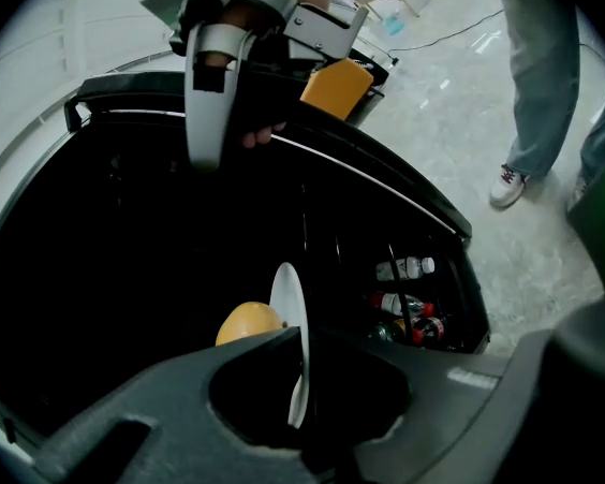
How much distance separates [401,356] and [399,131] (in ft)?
3.796

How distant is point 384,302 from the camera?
418mm

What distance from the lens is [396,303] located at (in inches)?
15.54

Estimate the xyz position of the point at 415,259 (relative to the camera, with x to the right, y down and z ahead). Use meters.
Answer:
(0.304, 0.043, 0.385)

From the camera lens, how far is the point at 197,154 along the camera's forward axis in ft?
0.294

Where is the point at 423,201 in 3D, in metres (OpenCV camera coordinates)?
(0.262, -0.091, 0.305)

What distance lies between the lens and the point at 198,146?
8.6cm

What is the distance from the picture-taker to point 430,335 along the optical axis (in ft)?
0.812

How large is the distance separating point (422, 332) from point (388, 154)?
33.7 centimetres

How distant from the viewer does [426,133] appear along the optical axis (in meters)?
0.632

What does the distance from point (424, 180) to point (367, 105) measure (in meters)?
1.302

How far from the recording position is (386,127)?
2.881 ft

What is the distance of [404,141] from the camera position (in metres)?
0.752

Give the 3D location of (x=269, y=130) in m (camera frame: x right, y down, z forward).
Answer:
(-0.028, -0.099, 0.126)

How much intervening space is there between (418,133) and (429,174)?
0.266 meters

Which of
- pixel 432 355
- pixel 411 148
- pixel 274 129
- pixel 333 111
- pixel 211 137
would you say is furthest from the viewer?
pixel 333 111

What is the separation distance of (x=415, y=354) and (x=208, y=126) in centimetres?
15.8

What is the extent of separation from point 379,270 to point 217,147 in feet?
1.641

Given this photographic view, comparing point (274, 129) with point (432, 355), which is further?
point (274, 129)

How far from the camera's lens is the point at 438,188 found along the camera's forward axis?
58.1 centimetres

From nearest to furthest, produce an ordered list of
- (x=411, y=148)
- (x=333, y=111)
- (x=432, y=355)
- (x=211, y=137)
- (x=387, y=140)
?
(x=432, y=355) → (x=211, y=137) → (x=411, y=148) → (x=387, y=140) → (x=333, y=111)

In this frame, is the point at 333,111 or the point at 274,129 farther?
the point at 333,111

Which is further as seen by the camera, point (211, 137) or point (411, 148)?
point (411, 148)
